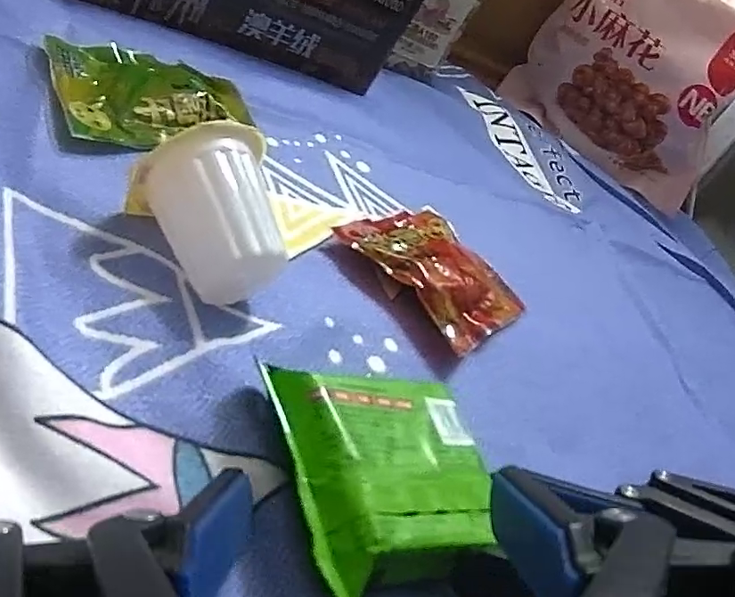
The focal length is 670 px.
Along the camera's viewing axis, the pink bag @ [641, 55] is 54.0 cm out.
Seen from the camera, pixel [705, 79] lies at a depth of 53.4 cm.
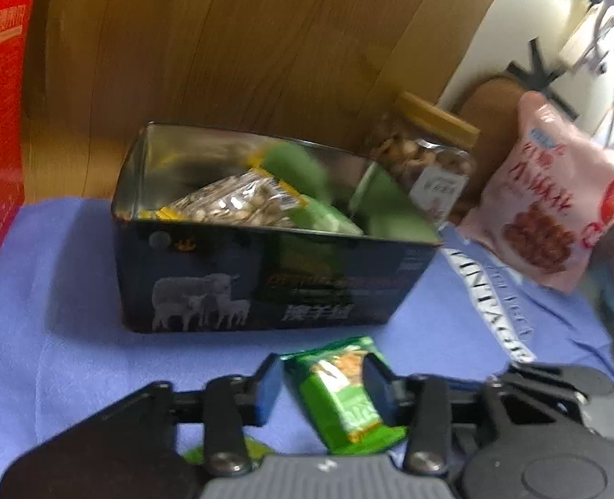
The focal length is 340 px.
Along the camera's viewing axis, the blue cloth @ [48, 289] is 16.7 cm out.
Seen from the camera, the green packet @ [341, 406] lies at a depth of 16.1 cm.
